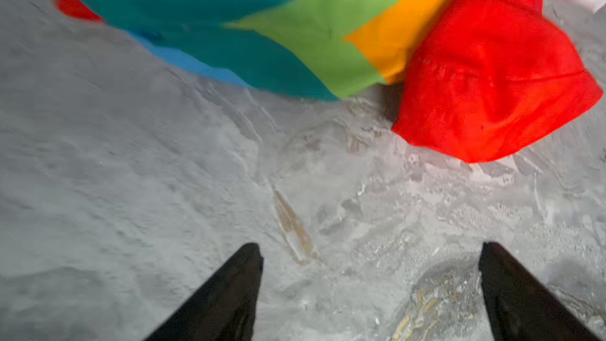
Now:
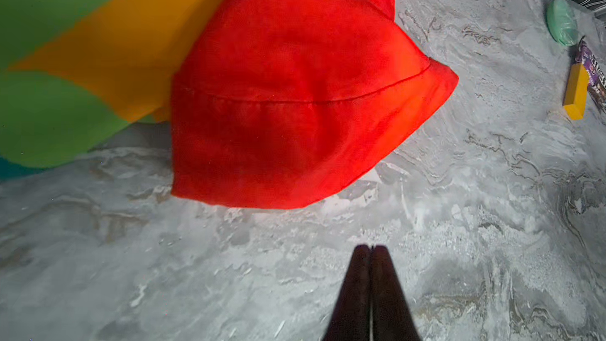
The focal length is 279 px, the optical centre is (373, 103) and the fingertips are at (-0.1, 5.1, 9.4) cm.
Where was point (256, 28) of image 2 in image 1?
[465, 27]
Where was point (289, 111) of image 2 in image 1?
[480, 84]
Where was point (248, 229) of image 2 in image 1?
[421, 172]
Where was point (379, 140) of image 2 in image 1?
[535, 121]
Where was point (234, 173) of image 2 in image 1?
[438, 119]
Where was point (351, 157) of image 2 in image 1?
[512, 130]
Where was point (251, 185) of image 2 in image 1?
[445, 130]
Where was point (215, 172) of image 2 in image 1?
[426, 117]
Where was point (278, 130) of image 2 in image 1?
[472, 95]
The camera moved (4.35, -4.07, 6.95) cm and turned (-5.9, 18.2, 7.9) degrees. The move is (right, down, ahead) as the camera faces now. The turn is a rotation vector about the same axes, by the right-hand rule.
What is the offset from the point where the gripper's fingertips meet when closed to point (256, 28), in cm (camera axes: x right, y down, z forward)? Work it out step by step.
Match in image 1: (465, 27)
Lens distortion: small
With the camera's turn undone = (465, 27) rotated by (5.9, -18.2, -7.9) degrees = (362, -7)
Shift in x = 362 - 256 = 106 px
Pixels from centre = 362 - 373 = -11 px
Depth = (focal length · move right - pixels from centre · move ahead) / shift = (279 · 4.35 - (-11) · 6.95) / 106 = (1213.65 - (-76.45)) / 106 = 1290.1 / 106 = 12.2 cm
Right of the camera ≈ -5.1 cm
Down from the camera ≈ -3.1 cm
From the fingertips = (right, down, depth) - fingertips = (-5.1, -3.1, 12.2) - (-0.1, 5.1, 9.4) = (-5.0, -8.2, 2.8) cm
If I closed now, would that point be between the fingertips? no
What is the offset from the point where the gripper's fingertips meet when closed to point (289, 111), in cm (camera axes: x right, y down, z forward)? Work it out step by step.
Match in image 1: (480, 84)
Lens distortion: small
With the camera's turn undone = (480, 84) rotated by (5.9, -18.2, -7.9) degrees = (382, 49)
Shift in x = 382 - 289 = 93 px
Pixels from centre = 382 - 373 = 9 px
Depth = (focal length · move right - pixels from centre · move ahead) / shift = (279 · 4.35 - 9 · 6.95) / 93 = (1213.65 - 62.55) / 93 = 1151.1 / 93 = 12.4 cm
Right of the camera = (x - centre x) · depth / focal length = (289 - 373) · 12.4 / 279 = -3.7 cm
Down from the camera = (y - centre y) · depth / focal length = (111 - 103) · 12.4 / 279 = 0.4 cm
From the fingertips = (right, down, depth) - fingertips = (-3.7, 0.4, 12.4) - (-0.1, 5.1, 9.4) = (-3.6, -4.7, 3.0) cm
If I closed now, would that point be between the fingertips? no
